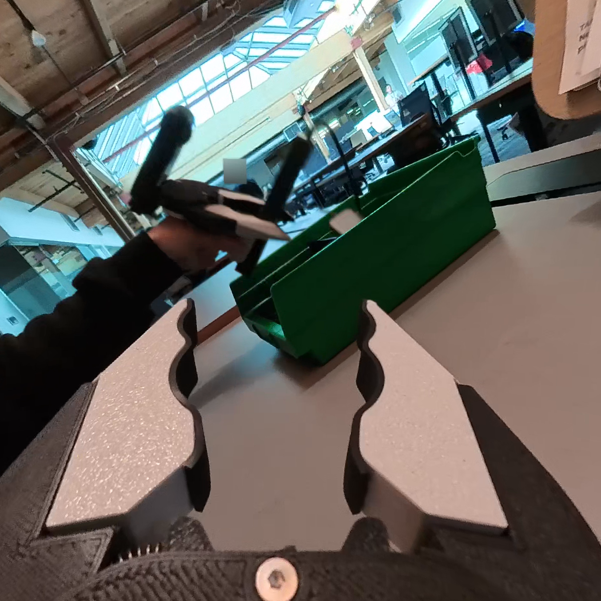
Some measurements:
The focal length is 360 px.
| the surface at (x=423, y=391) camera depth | 9 cm |
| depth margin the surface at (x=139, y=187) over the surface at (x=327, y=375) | 6 cm |
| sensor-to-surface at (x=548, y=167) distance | 52 cm |
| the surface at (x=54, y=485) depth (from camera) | 6 cm |
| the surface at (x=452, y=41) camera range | 272 cm |
